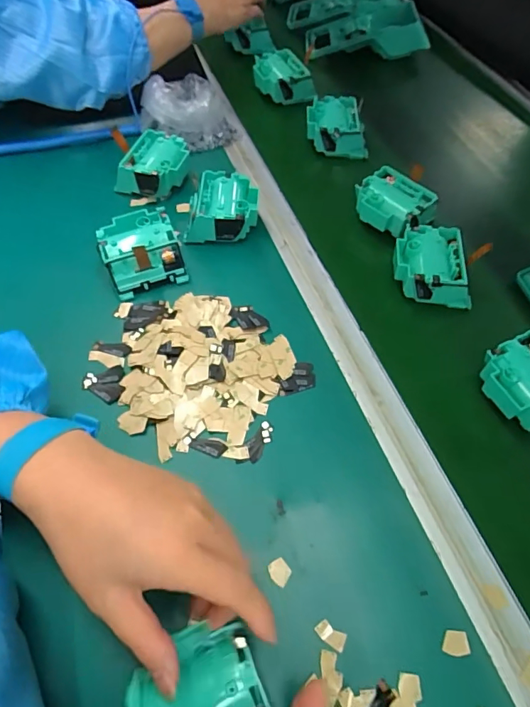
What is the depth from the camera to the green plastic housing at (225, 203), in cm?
50.0
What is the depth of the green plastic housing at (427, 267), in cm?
46.5
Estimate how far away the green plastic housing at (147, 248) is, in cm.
46.4
